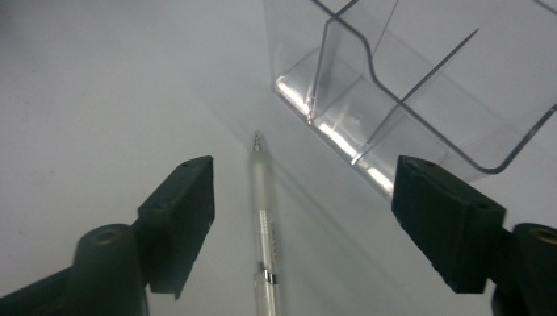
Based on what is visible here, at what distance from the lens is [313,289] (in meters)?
0.172

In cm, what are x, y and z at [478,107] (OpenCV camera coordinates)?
(14.3, -3.6, 20.2)

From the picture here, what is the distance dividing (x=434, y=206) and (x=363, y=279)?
112 mm

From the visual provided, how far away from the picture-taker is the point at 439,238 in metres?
0.076

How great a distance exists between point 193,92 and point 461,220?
0.194 meters

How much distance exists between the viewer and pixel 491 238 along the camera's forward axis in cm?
6.6

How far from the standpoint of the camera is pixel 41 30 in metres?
0.240

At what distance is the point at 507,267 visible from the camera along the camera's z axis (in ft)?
0.205

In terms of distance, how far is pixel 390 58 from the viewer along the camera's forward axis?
21.7 centimetres

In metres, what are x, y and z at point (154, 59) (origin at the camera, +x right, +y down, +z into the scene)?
(-0.099, -0.078, 0.227)

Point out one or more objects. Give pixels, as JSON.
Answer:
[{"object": "clear plastic compartment box", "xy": [407, 84]}, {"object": "clear pen", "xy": [263, 217]}]

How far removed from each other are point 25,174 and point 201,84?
139mm

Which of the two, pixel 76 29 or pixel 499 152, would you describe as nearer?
pixel 499 152

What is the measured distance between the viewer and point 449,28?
223 millimetres

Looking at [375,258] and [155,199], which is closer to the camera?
[155,199]

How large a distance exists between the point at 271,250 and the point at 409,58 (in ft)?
0.569

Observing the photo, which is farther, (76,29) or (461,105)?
(76,29)

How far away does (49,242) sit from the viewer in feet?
0.610
